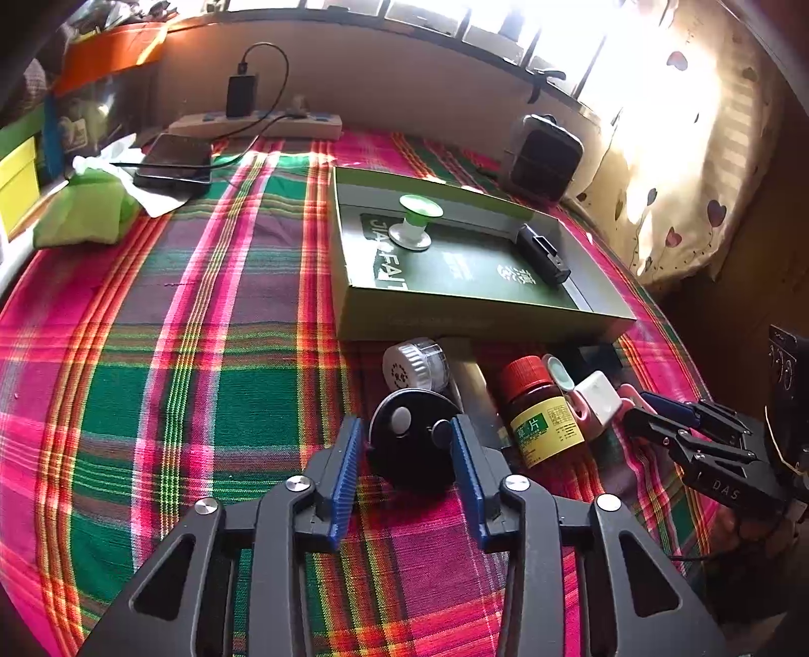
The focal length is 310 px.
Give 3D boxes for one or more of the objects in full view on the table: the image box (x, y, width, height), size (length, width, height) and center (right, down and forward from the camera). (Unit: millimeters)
brown medicine bottle: [500, 355, 84, 113], [50, 23, 31], [60, 42, 141] mm

